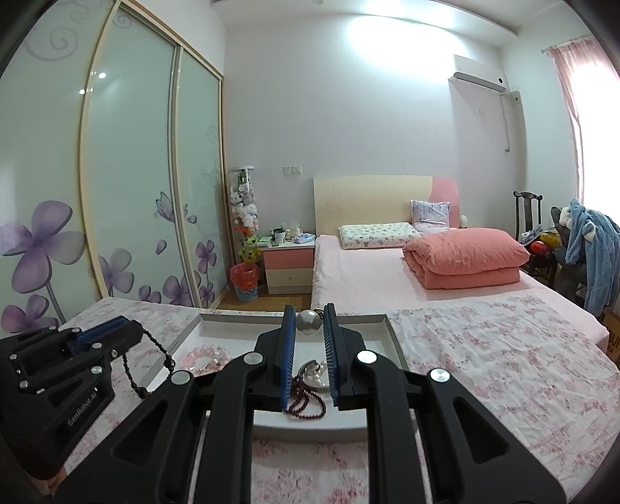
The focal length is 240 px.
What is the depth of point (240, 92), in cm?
198.6
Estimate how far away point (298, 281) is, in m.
2.093
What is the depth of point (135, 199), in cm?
104.9
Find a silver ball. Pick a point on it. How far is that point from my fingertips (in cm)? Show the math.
Where the fingertips would meet: at (311, 317), depth ~ 12.9 cm
Silver ball: at (309, 321), depth ~ 11.9 cm
Ahead = object depth - fingertip depth = 11.9 - 12.9 = -1.0 cm
Right of the fingertips ~ -0.1 cm
Down from the fingertips ~ -0.1 cm
Total distance = sqrt(ahead**2 + right**2 + down**2) = sqrt((-1.0)**2 + (-0.1)**2 + (-0.1)**2) = 1.0 cm
